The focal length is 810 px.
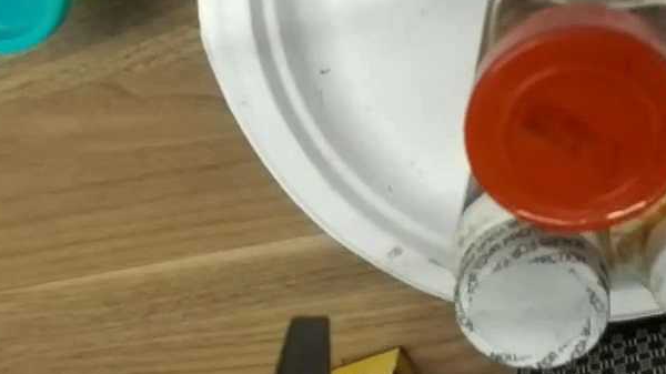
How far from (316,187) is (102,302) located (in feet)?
0.427

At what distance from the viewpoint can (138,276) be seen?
344 millimetres

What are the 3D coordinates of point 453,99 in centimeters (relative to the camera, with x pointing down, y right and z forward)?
(-2.9, 4.0, 26.9)

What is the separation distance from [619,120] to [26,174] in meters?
0.252

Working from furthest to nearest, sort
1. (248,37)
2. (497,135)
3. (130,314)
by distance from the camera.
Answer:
(130,314) > (248,37) > (497,135)

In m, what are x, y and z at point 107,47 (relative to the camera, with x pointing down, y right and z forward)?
(-0.048, -0.078, 0.295)

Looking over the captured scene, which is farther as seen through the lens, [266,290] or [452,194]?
[266,290]

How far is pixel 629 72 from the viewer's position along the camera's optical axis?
0.478ft

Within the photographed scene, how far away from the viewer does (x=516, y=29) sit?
0.533 feet

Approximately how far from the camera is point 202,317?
34.6 centimetres

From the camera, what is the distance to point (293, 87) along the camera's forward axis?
0.906 feet

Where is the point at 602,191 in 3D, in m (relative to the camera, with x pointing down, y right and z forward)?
(0.001, 0.053, 0.157)

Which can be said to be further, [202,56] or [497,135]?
[202,56]

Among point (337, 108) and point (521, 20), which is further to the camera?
point (337, 108)

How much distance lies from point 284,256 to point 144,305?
0.073 m

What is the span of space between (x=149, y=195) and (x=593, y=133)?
0.683ft

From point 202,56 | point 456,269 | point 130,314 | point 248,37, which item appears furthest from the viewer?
point 130,314

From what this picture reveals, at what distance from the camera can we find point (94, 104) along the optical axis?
308mm

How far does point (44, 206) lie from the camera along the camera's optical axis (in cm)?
33.8

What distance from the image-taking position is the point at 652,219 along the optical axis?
0.622 ft

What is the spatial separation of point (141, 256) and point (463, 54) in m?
0.159

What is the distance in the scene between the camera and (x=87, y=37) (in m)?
0.295

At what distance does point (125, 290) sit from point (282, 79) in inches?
5.12
